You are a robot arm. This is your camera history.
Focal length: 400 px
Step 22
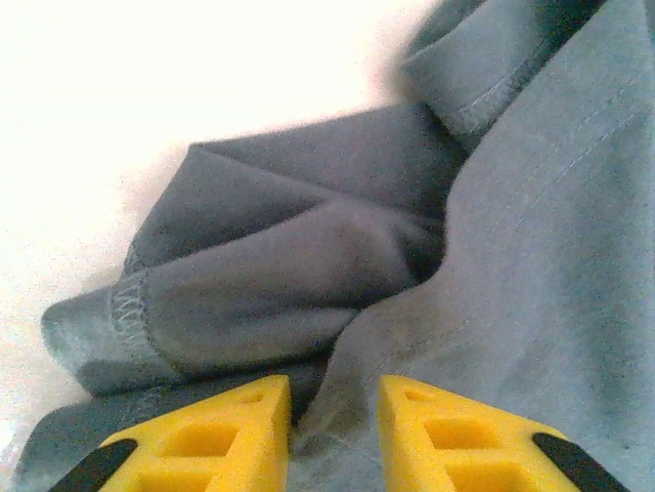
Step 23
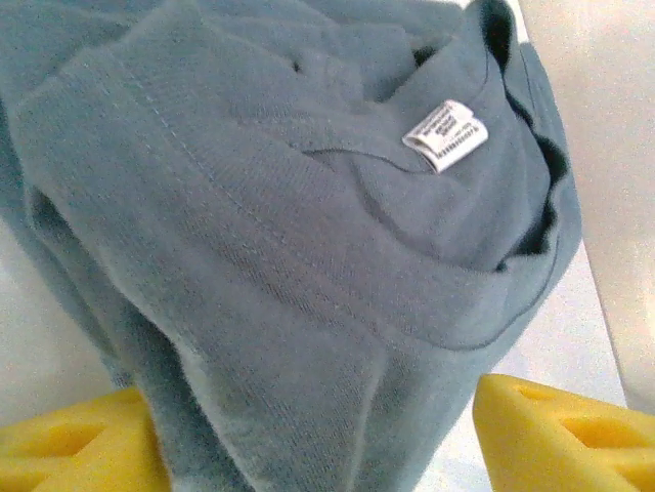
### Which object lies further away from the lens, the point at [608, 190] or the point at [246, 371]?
The point at [608, 190].

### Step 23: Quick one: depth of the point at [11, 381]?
88 mm.

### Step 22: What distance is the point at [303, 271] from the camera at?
88 mm.

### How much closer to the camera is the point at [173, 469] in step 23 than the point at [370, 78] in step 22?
22 mm.

